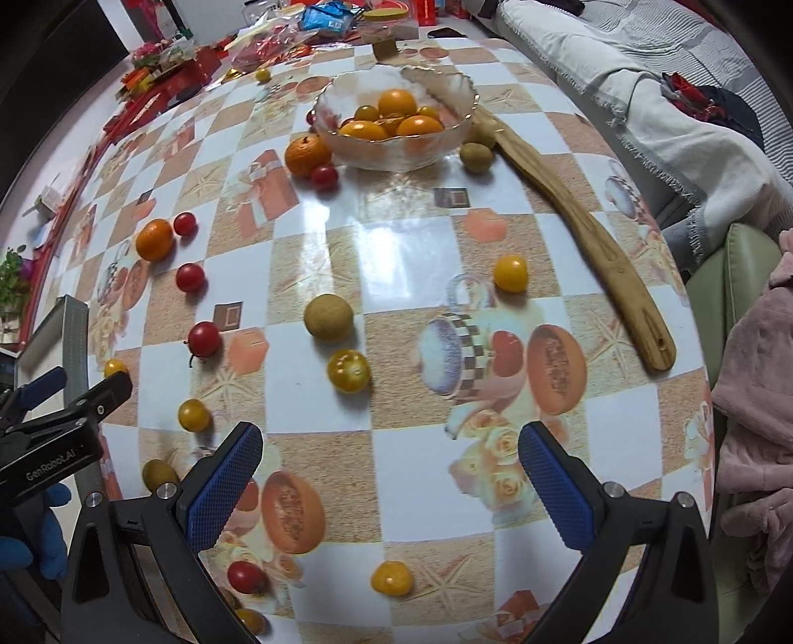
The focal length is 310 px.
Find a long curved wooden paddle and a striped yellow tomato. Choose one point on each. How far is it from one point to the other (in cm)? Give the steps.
Long curved wooden paddle: at (585, 238), depth ≈ 16.7 cm
Striped yellow tomato: at (348, 370), depth ≈ 15.4 cm
Gap in the image plane ≈ 17.4 cm
Depth gap = 16.7 - 15.4 = 1.3 cm
Straight-line distance = sqrt(gap in the image plane^2 + depth gap^2) = sqrt(17.4^2 + 1.3^2) = 17.4 cm
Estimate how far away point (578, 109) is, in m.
0.21
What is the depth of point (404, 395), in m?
0.16
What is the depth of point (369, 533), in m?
0.14
